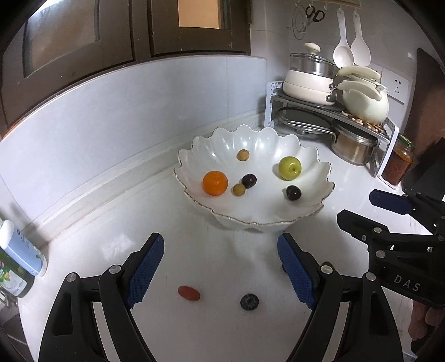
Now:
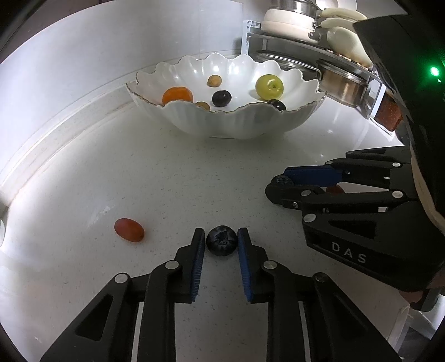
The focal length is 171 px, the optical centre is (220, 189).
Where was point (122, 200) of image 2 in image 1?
[179, 270]
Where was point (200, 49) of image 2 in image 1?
[228, 112]
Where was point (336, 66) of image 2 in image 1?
[348, 131]
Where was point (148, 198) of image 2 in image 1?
[199, 271]
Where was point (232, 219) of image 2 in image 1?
[256, 288]
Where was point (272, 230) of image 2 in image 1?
[280, 295]
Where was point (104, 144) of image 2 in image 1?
[152, 213]
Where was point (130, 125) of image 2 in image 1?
[174, 197]
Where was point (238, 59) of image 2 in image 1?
[263, 133]
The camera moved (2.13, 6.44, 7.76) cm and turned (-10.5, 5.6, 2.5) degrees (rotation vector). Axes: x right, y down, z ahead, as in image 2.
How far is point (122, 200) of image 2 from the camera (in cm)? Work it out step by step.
Same point in image 1: (179, 270)
Lens distortion: too large to triangulate
Depth by eye ≈ 14.8 cm
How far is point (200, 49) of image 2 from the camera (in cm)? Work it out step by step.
Same point in image 1: (228, 112)
Lens distortion: too large to triangulate
Depth by eye ≈ 33.5 cm
